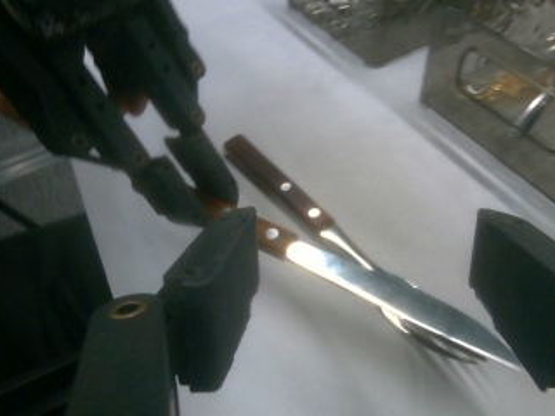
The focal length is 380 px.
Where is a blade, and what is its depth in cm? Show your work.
Position in the image: (378, 286)
Endpoints: (399, 317), (414, 287)
Apparent size = √((414 − 399)² + (317 − 287)²) = 34 px
Real size ≈ 1.4 cm
Distance from the camera = focal length × real size / apparent size = 380 × 1.4 / 34 = 15.6 cm
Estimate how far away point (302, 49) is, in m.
0.342
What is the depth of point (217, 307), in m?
0.068
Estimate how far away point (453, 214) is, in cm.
22.9
